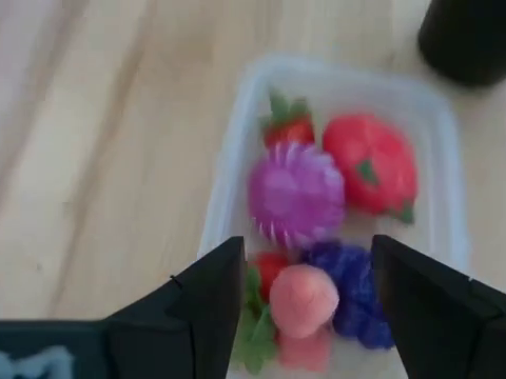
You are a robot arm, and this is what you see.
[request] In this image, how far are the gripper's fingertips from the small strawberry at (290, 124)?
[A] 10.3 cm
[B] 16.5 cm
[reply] A
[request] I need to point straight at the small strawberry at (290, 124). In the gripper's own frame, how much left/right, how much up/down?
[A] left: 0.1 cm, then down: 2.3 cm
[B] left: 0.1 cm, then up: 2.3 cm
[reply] B
